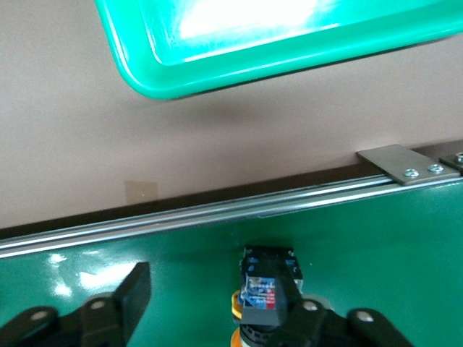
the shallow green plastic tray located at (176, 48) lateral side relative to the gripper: left
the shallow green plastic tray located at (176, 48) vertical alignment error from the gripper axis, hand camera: up 146 mm
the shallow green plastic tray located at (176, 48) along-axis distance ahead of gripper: 58 mm
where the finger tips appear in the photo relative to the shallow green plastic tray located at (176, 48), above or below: below
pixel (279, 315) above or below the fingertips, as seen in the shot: below
